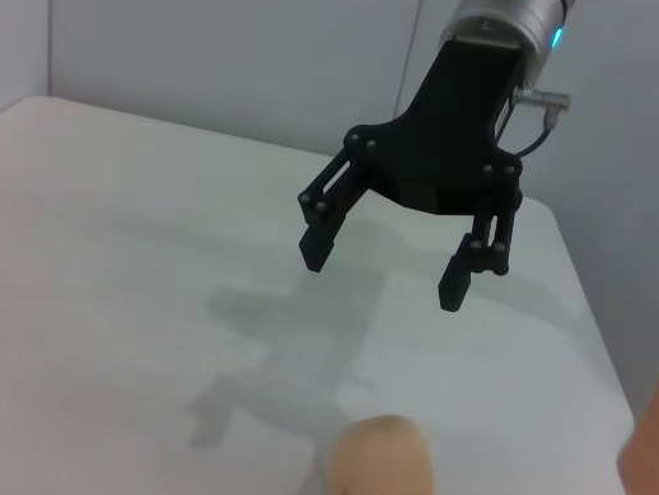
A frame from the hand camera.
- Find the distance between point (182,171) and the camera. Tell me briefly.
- 29.3 inches from the camera.
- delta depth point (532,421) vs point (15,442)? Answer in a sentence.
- Point (532,421) sits 4.1 inches further back.
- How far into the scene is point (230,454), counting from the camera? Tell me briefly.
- Approximately 16.6 inches.
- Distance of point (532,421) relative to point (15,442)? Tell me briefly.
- Just about 12.2 inches.
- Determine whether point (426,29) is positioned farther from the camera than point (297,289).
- yes
